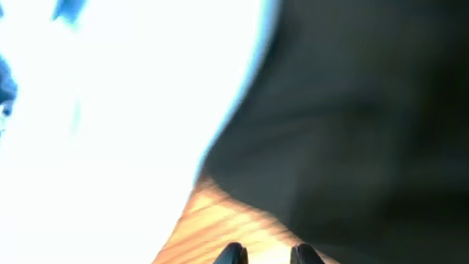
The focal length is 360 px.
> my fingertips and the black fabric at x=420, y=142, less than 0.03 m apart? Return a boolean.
false
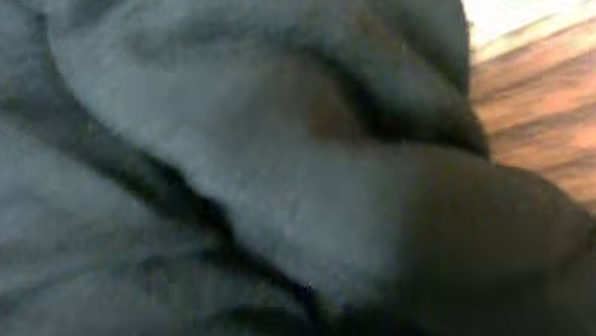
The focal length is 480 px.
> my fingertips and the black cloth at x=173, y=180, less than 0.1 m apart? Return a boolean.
true
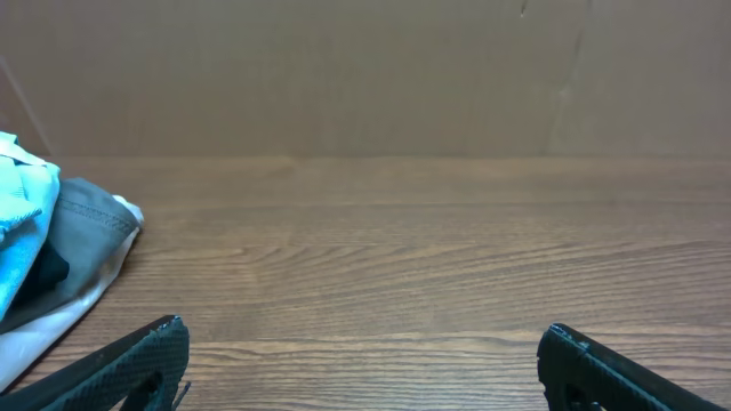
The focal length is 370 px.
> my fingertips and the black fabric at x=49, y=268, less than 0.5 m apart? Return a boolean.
true
